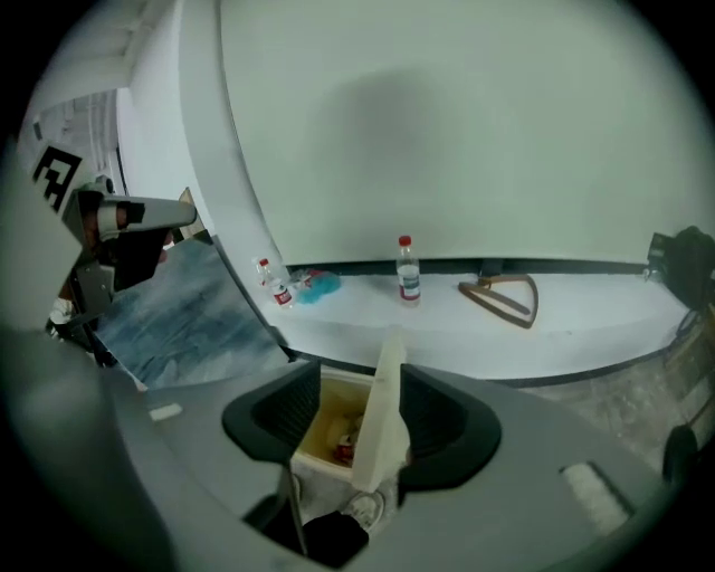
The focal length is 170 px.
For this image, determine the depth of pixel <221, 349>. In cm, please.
That's 52.3 cm.
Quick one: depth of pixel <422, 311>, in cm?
I'd say 50.2 cm.
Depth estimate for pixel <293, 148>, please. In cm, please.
I'd estimate 46.0 cm.
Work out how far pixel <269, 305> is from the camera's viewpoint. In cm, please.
I'd estimate 74.2 cm.
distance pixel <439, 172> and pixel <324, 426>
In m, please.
Around 0.859 m, point to point.
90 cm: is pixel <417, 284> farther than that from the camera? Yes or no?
No.
